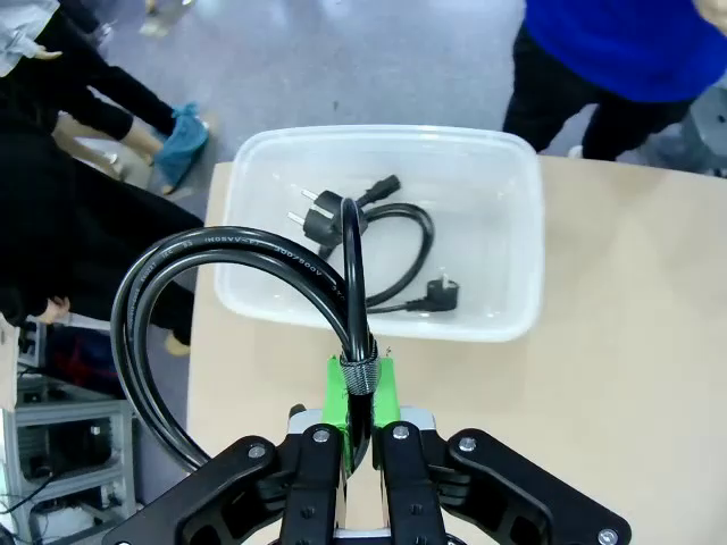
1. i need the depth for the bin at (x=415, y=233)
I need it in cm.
around 49.7 cm
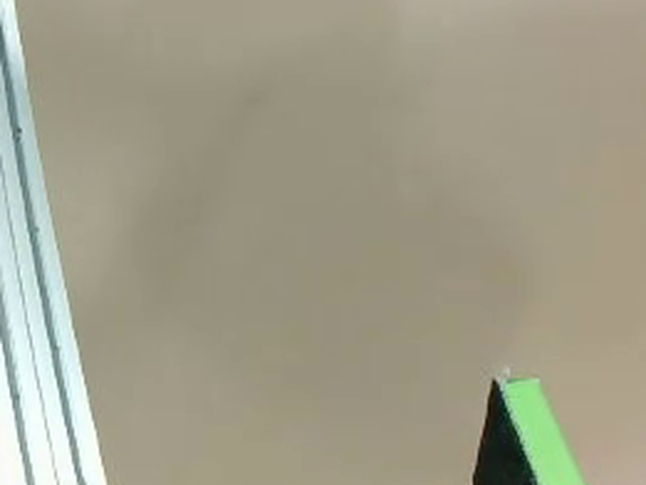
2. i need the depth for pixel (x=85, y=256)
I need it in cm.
around 42.4 cm
